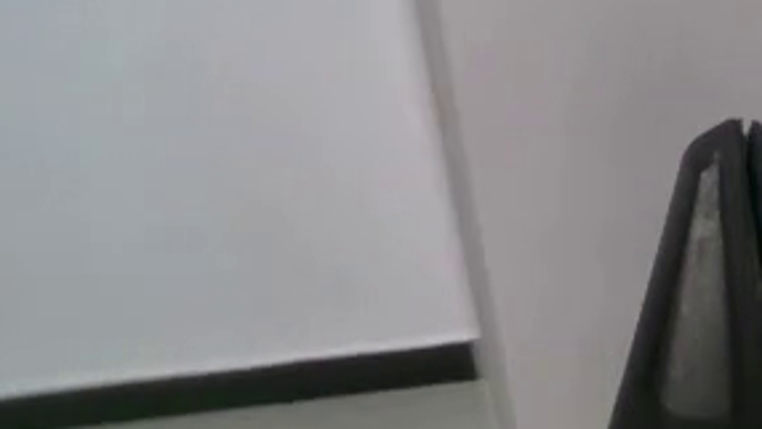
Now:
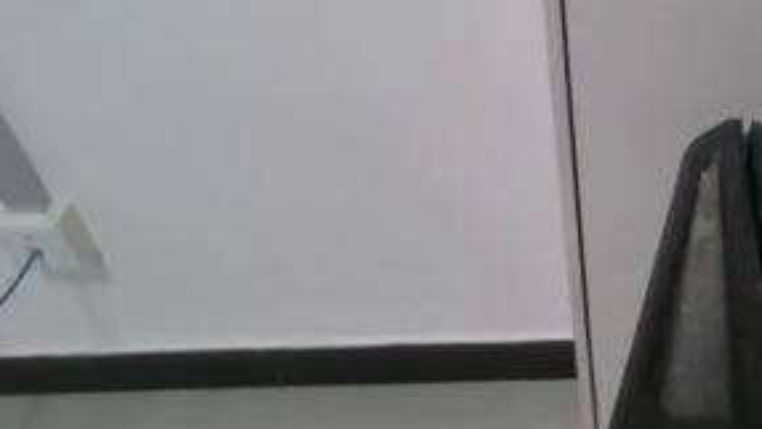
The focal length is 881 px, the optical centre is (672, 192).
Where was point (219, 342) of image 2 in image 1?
[111, 375]
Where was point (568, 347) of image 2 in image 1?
[468, 348]
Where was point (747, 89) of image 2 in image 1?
[615, 70]
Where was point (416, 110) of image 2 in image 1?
[298, 118]
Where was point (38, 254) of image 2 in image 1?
out of view
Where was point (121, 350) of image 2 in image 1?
[2, 393]
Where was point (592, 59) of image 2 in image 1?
[460, 51]
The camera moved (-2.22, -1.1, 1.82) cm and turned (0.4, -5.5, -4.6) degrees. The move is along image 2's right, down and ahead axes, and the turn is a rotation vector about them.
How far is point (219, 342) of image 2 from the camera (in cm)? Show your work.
Match in image 1: (111, 375)
Lens distortion: small
With the camera's turn undone = (111, 375) rotated by (-0.4, 5.5, 4.6) degrees = (211, 331)
Disparity in y = 331 - 342 = -11 px
Pixels from centre = 331 - 192 = 139 px
Depth = (focal length * move down - pixels from centre * move ahead) / disparity = (881 * (-1.1) - 139 * 1.82) / (-11) = (-969.1 - 252.98) / (-11) = -1222.08 / (-11) = 111.1 cm
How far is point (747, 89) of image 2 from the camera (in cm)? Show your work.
Match in image 1: (615, 70)
Lens distortion: small
With the camera's turn undone = (615, 70) rotated by (-0.4, 5.5, 4.6) degrees = (709, 76)
Disparity in x = 709 - 747 = -38 px
Pixels from centre = 709 - 672 = 37 px
Depth = (focal length * move right - pixels from centre * move ahead) / disparity = (881 * (-2.22) - 37 * 1.82) / (-38) = (-1955.82 - 67.34) / (-38) = -2023.16 / (-38) = 53.2 cm
